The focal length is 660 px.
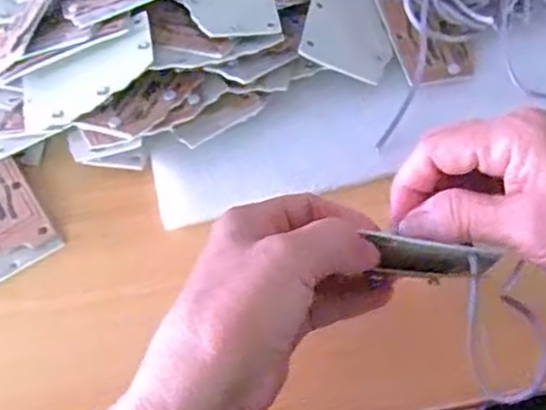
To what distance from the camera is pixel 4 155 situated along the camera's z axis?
0.395 meters

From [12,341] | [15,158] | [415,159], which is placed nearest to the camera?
[415,159]

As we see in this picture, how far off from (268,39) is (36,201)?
165mm

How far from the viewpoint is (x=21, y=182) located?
391 mm

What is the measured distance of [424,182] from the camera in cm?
28.4

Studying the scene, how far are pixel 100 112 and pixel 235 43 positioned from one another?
0.087 metres

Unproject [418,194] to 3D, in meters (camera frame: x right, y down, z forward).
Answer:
(0.064, -0.005, 0.286)

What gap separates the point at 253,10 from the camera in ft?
1.284

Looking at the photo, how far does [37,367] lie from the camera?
1.160 ft

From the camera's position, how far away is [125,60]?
37.2cm

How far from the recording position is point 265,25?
383 millimetres

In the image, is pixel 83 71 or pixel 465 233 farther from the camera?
pixel 83 71

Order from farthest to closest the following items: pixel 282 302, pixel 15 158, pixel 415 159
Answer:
1. pixel 15 158
2. pixel 415 159
3. pixel 282 302

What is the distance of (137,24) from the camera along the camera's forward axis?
378 millimetres

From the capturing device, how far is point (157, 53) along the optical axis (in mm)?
372

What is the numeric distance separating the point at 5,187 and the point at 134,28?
0.394 feet

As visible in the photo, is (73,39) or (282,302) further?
(73,39)

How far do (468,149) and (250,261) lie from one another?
4.02 inches

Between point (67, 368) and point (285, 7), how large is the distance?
248 millimetres

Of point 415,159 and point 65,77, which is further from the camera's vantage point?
point 65,77

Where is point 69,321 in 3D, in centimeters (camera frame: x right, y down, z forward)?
(-11.2, 6.4, 36.6)

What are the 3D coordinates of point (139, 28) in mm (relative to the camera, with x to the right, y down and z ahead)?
(-76, -101, 377)

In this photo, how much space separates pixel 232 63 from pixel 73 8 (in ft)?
0.341
